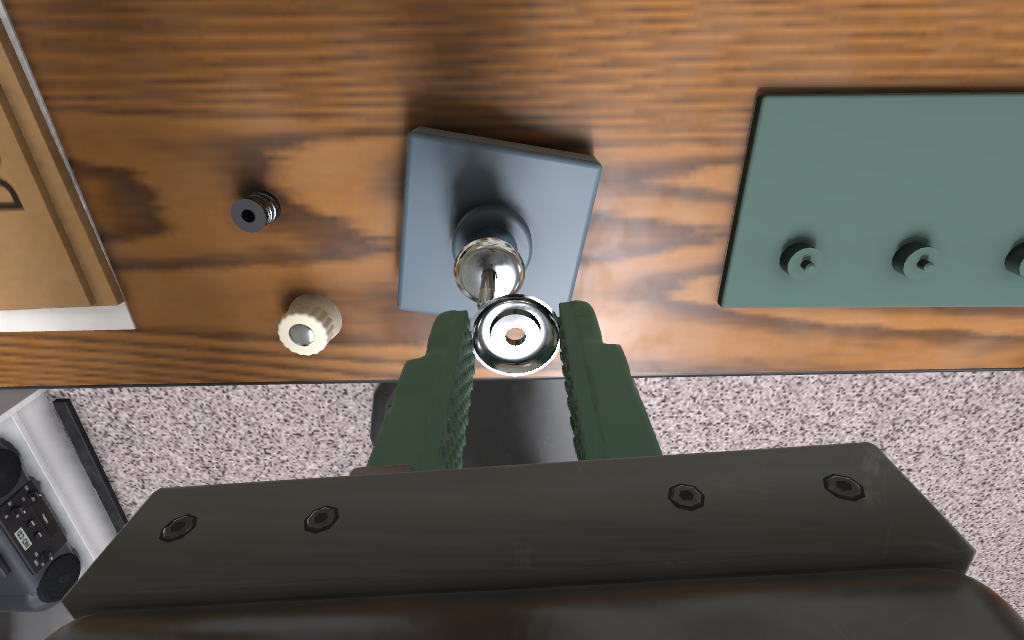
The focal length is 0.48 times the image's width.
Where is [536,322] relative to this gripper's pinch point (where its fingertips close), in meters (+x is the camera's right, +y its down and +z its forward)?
(0.007, -0.003, -0.004)

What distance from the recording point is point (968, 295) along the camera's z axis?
27.7 centimetres

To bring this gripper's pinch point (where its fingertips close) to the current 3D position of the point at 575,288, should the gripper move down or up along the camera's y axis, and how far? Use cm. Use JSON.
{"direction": "up", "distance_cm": 2.2}

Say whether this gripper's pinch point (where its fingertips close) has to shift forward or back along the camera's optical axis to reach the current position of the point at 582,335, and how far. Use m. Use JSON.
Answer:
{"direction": "back", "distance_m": 0.027}

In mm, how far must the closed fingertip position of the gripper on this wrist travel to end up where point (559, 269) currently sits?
96

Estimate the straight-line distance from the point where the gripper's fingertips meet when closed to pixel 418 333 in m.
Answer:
0.146

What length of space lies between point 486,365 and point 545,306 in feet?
0.094

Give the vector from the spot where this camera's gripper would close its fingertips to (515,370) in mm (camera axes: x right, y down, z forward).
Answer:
(0, 13, 4)

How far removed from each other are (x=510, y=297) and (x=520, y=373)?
0.091 feet

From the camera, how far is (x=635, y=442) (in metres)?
0.096

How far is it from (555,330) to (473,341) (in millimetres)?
27

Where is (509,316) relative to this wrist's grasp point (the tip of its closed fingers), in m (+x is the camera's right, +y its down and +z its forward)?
(-0.002, -0.005, -0.006)

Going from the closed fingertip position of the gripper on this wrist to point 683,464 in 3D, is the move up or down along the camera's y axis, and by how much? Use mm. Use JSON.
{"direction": "down", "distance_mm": 17}

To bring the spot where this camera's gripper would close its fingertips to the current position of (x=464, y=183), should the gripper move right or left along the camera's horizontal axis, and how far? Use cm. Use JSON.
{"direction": "left", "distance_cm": 2.3}

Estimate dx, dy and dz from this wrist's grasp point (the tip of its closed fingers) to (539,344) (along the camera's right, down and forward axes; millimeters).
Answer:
(8, 4, 2)

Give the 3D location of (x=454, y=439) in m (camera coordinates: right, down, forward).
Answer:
(-0.013, 0.027, 0.115)

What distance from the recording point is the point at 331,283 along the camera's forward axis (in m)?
0.284

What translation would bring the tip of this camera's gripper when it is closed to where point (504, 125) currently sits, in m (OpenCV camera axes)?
(-0.005, -0.099, 0.082)

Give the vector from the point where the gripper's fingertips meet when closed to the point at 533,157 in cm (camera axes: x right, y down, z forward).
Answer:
(0.9, -7.8, 6.4)

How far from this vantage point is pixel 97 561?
2.65 inches
